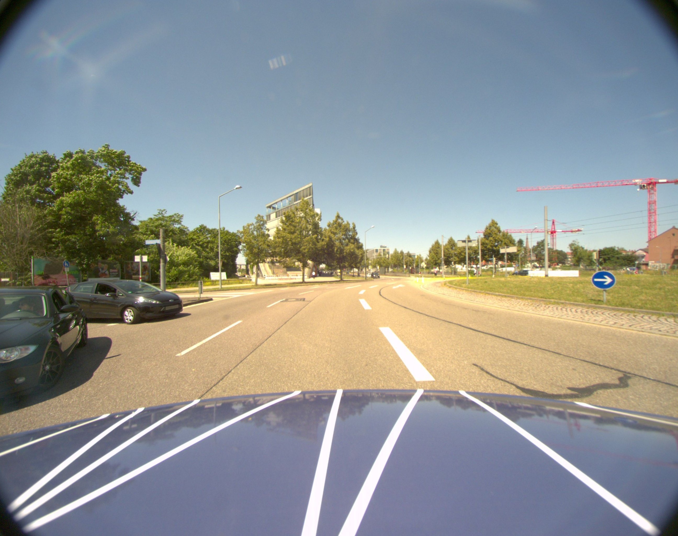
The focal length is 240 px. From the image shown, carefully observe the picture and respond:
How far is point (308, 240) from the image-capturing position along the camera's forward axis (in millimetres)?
32636

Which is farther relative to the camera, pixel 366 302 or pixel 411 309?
pixel 366 302

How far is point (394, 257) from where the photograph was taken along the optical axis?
71.2 meters

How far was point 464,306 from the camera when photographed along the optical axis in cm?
979

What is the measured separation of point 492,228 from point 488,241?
3444mm

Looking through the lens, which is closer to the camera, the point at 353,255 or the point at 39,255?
the point at 39,255

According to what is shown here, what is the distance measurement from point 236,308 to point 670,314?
47.5 feet

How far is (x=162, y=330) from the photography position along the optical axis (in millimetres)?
7162

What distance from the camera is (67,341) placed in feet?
14.3

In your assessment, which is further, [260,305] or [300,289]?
[300,289]

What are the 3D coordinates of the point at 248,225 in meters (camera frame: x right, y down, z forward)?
(-10.95, -5.34, 28.47)

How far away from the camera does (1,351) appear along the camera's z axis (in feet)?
9.68

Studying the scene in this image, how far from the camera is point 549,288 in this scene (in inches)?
527

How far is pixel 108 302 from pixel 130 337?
210cm

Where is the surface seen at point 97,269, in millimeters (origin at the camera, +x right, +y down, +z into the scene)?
(-26671, -78, 26165)

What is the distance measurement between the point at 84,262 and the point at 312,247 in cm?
2515

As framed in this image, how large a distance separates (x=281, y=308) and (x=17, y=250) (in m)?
27.3

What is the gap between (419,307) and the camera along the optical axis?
1013cm

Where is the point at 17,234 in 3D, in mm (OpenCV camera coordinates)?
(-28736, -3238, 21199)

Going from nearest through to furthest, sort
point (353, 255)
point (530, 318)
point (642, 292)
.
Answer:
point (530, 318)
point (642, 292)
point (353, 255)

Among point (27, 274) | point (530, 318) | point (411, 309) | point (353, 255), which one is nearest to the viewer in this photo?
point (530, 318)

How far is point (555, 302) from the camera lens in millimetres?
8759

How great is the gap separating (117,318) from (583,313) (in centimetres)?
1480
